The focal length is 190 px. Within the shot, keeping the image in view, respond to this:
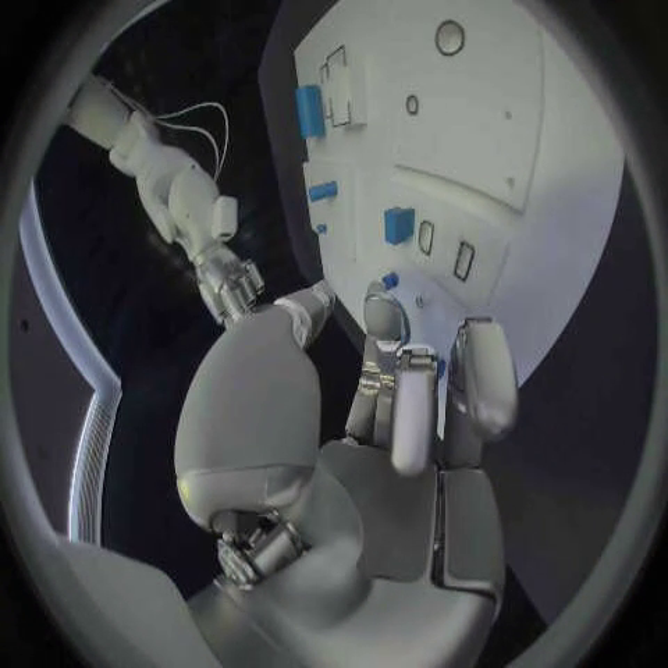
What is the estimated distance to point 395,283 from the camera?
0.669 feet

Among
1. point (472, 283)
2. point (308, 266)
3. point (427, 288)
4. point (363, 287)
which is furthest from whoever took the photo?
point (308, 266)

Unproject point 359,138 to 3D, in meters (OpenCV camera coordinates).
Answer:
(0.023, -0.168, 0.160)

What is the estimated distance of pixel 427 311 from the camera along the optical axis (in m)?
0.177

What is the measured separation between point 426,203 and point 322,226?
206 mm

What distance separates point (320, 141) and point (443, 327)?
266 mm

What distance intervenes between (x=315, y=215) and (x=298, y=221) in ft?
0.661

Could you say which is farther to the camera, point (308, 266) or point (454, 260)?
point (308, 266)

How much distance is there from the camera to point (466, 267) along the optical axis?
11.4cm

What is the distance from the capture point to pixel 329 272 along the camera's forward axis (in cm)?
40.4

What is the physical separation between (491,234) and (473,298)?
0.040m

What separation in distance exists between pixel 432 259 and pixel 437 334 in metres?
0.065

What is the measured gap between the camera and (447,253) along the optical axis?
0.125 m

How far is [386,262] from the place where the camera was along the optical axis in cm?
21.2

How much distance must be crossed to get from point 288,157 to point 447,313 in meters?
0.453

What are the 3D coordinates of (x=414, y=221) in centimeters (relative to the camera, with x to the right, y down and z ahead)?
(6.6, -7.7, 14.4)

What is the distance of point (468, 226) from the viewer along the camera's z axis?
0.102 metres

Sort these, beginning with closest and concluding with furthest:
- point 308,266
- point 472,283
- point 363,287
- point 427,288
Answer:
point 472,283 → point 427,288 → point 363,287 → point 308,266

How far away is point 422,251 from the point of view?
0.147 meters

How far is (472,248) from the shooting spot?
0.345 feet

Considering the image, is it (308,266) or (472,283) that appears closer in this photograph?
(472,283)

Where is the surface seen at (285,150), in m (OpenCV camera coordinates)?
(-0.130, -0.363, 0.375)

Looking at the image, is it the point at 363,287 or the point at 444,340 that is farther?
the point at 363,287
